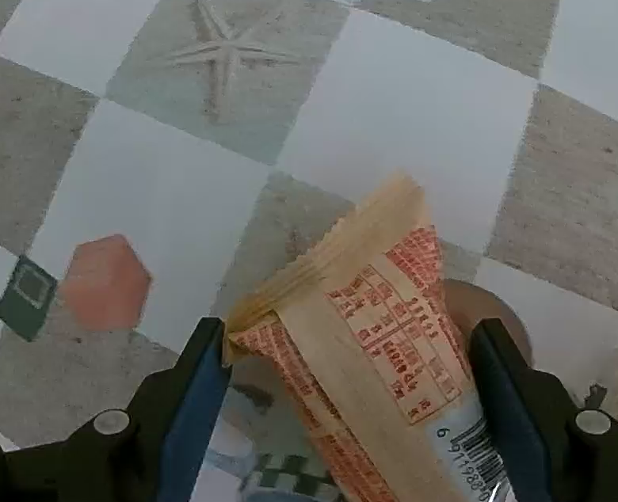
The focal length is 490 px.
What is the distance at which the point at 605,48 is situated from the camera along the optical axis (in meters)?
0.137

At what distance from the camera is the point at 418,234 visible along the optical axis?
0.106 meters

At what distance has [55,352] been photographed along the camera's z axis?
140mm

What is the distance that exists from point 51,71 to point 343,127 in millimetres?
110

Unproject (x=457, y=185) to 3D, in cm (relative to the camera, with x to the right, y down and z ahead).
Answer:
(4.3, -1.9, 13.7)

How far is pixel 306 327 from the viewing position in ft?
0.341

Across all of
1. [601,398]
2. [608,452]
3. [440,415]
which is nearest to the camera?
[608,452]

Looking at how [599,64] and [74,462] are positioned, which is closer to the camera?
[74,462]

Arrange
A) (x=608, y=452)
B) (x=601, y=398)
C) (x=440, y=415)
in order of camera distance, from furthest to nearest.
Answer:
(x=601, y=398) > (x=440, y=415) > (x=608, y=452)

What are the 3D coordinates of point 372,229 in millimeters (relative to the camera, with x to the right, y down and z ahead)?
(15, -5, 111)

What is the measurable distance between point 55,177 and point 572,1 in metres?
0.193

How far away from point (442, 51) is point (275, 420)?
0.124 m

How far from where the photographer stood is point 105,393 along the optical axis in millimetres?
138

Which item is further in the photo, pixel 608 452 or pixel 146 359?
pixel 146 359

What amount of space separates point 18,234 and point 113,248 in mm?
40

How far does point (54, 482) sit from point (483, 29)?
0.554 ft

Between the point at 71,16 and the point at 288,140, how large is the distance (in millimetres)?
102

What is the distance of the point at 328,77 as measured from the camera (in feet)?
0.471

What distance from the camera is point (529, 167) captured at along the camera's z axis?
136mm

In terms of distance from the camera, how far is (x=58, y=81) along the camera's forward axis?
0.151m

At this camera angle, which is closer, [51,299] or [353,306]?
[353,306]

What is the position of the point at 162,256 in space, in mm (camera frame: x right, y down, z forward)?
(-44, 2, 141)

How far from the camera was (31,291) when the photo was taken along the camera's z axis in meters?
0.143
